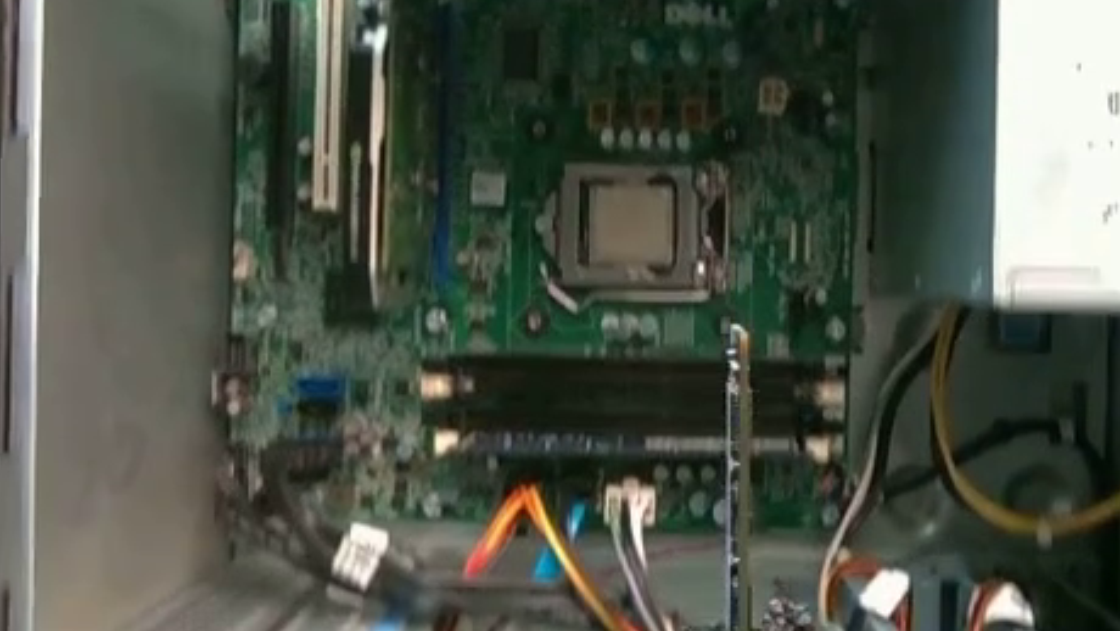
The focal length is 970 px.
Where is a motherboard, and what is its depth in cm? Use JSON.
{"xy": [539, 166], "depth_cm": 37.8}
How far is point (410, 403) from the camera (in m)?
0.377
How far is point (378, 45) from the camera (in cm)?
30.8
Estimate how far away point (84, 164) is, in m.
0.287
